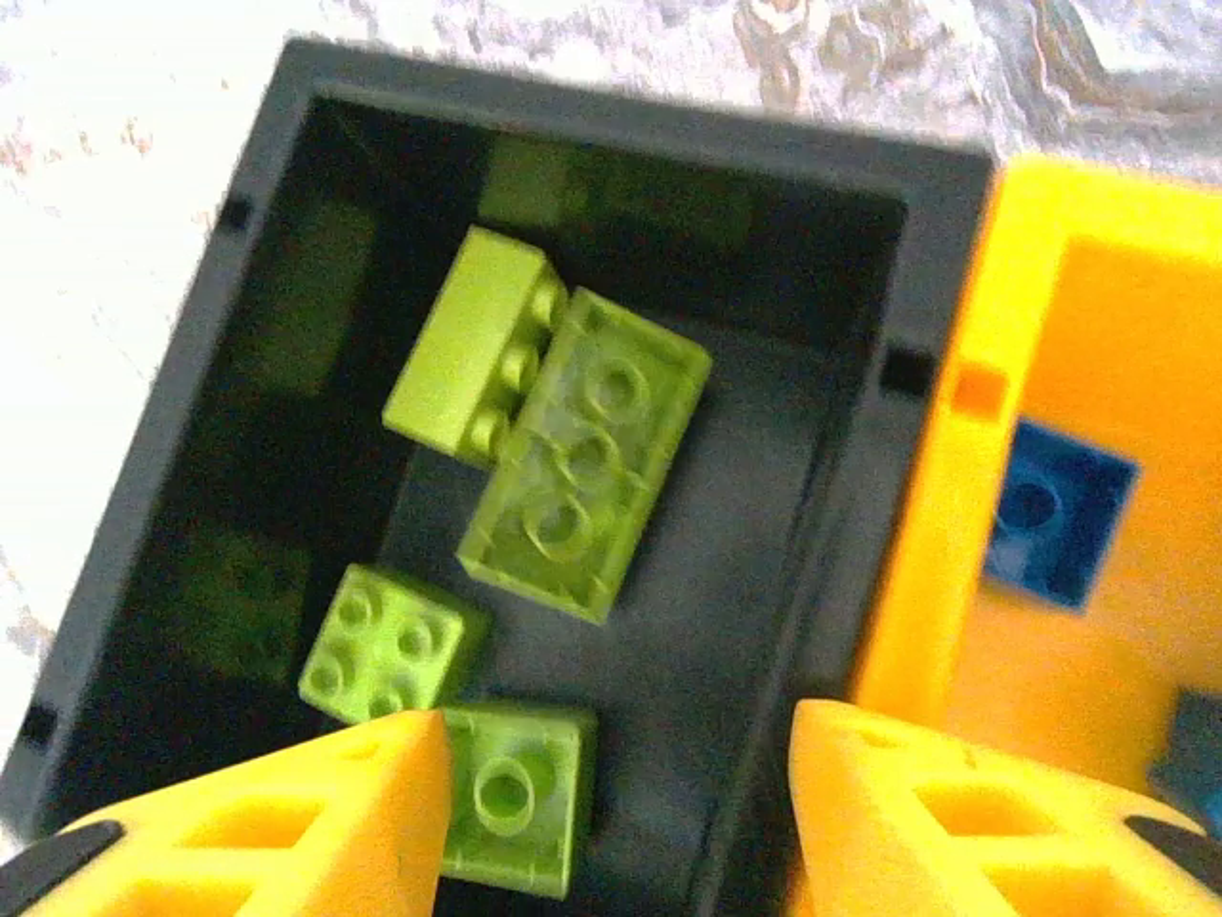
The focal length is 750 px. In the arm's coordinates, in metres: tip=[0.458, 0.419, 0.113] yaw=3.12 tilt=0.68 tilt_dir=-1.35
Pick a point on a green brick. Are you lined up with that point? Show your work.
Green brick: at (554, 533)
Spot straight below the gripper: (690, 685)
Error right in the image ≈ -0.026 m
Error up in the image ≈ 0.033 m
Image right, in the arm's axes = (cos(yaw), sin(yaw)) = (cos(3.12), sin(3.12)) = (-1.000, 0.022)
Image up, in the arm's axes = (-sin(yaw), cos(yaw)) = (-0.022, -1.000)
Move = error right * image right + error up * image up = -0.026 * (-1.000, 0.022) + 0.033 * (-0.022, -1.000) = (0.025, -0.034) m
Target = tip + move = (0.458, 0.419) + (0.025, -0.034) = (0.483, 0.385) m
Length of the move = sqrt(0.025^2 + (-0.034)^2) = 0.042 m
Lined up (within 0.02 m)? 0.042 >= 0.02, so no
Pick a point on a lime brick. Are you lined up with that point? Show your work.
Lime brick: at (396, 644)
Spot straight below the gripper: (690, 685)
Error right in the image ≈ -0.063 m
Error up in the image ≈ 0.011 m
Image right, in the arm's axes = (cos(yaw), sin(yaw)) = (cos(3.12), sin(3.12)) = (-1.000, 0.022)
Image up, in the arm's axes = (-sin(yaw), cos(yaw)) = (-0.022, -1.000)
Move = error right * image right + error up * image up = -0.063 * (-1.000, 0.022) + 0.011 * (-0.022, -1.000) = (0.063, -0.012) m
Target = tip + move = (0.458, 0.419) + (0.063, -0.012) = (0.521, 0.407) m
Length of the move = sqrt(0.063^2 + (-0.012)^2) = 0.064 m
Lined up (within 0.02 m)? 0.064 >= 0.02, so no
